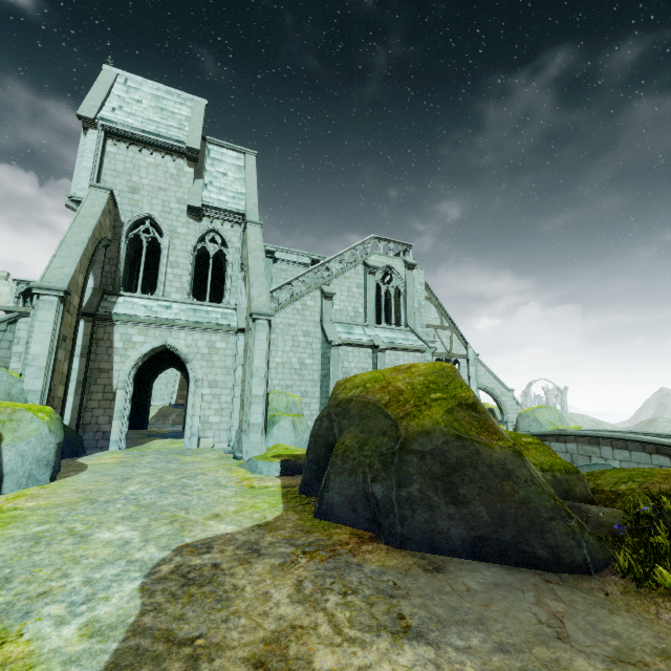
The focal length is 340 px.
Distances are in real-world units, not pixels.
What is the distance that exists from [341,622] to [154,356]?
2615 centimetres

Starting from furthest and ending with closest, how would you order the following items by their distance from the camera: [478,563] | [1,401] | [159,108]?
[159,108] > [1,401] > [478,563]

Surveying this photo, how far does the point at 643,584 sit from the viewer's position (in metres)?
4.04

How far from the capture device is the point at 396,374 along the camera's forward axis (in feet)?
28.7

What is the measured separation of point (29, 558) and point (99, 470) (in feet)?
21.7

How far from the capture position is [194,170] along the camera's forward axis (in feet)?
63.5

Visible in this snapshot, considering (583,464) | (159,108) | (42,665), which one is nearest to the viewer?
(42,665)

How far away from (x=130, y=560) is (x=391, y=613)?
144 inches

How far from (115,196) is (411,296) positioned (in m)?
18.3

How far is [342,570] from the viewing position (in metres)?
4.50

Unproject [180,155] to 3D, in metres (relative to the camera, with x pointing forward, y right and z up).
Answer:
(18.45, -8.51, 9.89)

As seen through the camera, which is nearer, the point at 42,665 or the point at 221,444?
the point at 42,665

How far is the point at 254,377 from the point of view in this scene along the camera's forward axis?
1324 centimetres

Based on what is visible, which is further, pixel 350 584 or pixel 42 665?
pixel 350 584

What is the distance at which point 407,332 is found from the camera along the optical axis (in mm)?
23094

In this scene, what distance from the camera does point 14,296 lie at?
14812mm

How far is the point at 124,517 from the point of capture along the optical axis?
6383 mm

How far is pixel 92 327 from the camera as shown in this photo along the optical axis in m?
14.6

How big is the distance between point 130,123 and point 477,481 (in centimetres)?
2207

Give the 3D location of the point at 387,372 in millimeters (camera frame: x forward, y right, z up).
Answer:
(9023, 1396, -1001)

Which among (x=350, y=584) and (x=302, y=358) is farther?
(x=302, y=358)

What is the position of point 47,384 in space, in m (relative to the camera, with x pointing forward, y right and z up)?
(10.67, -9.15, -1.55)

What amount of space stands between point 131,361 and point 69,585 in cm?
1284
